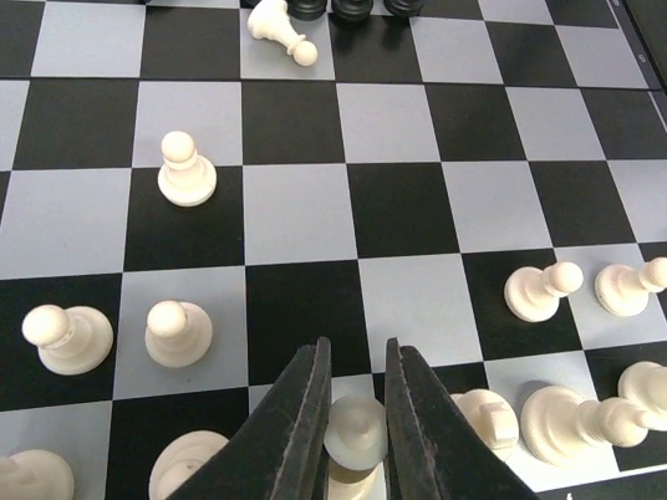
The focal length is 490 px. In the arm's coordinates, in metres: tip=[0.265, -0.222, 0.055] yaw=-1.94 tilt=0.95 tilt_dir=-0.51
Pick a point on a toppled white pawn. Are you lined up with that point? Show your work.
Toppled white pawn: pixel (533, 289)
Where the gripper would land if lowered vertically: (337, 393)
Error right in the image: about 0.053 m
Error up in the image: about 0.028 m
Image right, in the arm's axes = (cos(yaw), sin(yaw)) = (cos(-1.94), sin(-1.94)) = (-0.361, -0.933)
Image up, in the arm's axes = (-sin(yaw), cos(yaw)) = (0.933, -0.361)
Move = error right * image right + error up * image up = 0.053 * (-0.361, -0.933) + 0.028 * (0.933, -0.361) = (0.007, -0.060) m
Goal = tip + move = (0.265, -0.222) + (0.007, -0.060) = (0.272, -0.282) m
Distance to move = sqrt(0.007^2 + (-0.060)^2) = 0.060 m
Lined up (within 0.02 m)? 0.060 >= 0.02, so no
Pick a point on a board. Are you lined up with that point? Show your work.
Board: pixel (480, 138)
Where the gripper would land if lowered vertically: (337, 393)
Error right in the image: about 0.046 m
Error up in the image: about 0.083 m
Image right, in the arm's axes = (cos(yaw), sin(yaw)) = (cos(-1.94), sin(-1.94)) = (-0.361, -0.933)
Image up, in the arm's axes = (-sin(yaw), cos(yaw)) = (0.933, -0.361)
Move = error right * image right + error up * image up = 0.046 * (-0.361, -0.933) + 0.083 * (0.933, -0.361) = (0.061, -0.073) m
Goal = tip + move = (0.265, -0.222) + (0.061, -0.073) = (0.326, -0.295) m
Distance to move = sqrt(0.061^2 + (-0.073)^2) = 0.095 m
Lined up (within 0.02 m)? 0.095 >= 0.02, so no
